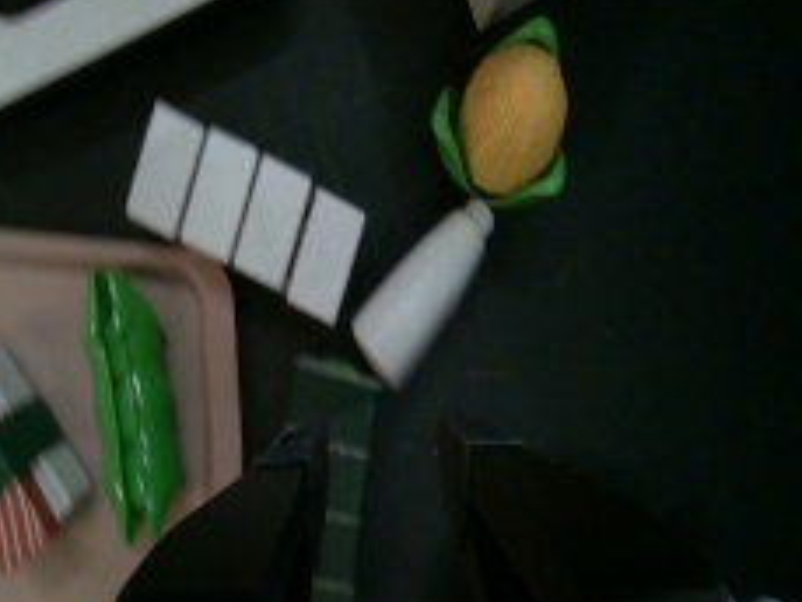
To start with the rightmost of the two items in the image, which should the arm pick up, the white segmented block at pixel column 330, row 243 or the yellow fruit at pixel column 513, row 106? The yellow fruit.
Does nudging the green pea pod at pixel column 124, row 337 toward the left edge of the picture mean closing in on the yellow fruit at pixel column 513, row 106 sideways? No.
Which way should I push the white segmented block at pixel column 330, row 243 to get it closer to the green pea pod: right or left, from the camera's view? Left.
